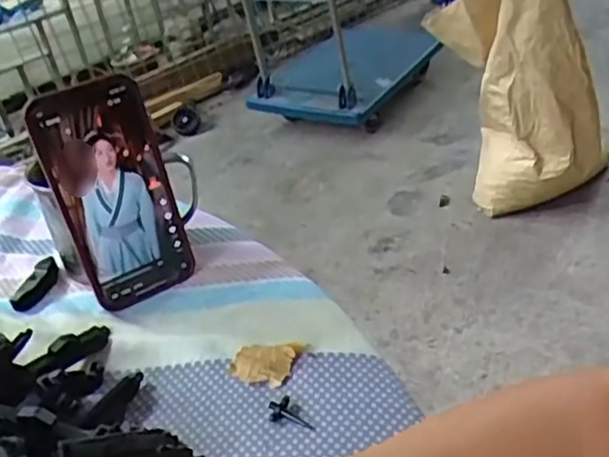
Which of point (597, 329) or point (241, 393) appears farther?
point (597, 329)

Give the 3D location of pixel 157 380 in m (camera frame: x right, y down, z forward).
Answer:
(-0.095, 0.098, 0.446)

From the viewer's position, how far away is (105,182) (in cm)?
48.6

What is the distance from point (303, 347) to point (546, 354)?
1.185 metres

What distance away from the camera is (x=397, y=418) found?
0.393 meters

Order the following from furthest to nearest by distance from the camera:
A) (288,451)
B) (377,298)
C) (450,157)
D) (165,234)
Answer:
1. (450,157)
2. (377,298)
3. (165,234)
4. (288,451)

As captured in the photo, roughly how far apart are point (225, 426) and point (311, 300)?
0.117m

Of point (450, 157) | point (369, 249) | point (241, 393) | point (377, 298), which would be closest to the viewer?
point (241, 393)

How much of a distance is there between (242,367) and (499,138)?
1564mm

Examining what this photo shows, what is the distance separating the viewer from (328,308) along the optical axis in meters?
0.477

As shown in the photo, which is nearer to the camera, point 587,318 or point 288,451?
point 288,451

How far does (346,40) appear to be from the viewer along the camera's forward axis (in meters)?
2.477

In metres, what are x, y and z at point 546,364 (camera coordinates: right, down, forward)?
(0.522, 0.293, 1.452)

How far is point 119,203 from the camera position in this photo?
1.619ft

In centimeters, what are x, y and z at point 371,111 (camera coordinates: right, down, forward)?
(25.3, -44.3, 257.5)

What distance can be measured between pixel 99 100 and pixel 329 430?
265mm

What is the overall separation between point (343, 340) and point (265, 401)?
6.7 centimetres

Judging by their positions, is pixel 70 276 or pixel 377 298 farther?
pixel 377 298

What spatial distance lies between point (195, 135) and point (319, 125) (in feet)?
1.798

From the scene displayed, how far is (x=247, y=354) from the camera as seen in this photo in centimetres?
44.4

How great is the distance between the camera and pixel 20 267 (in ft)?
1.892

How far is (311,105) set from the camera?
2.532 meters

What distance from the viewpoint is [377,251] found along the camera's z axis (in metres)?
1.897
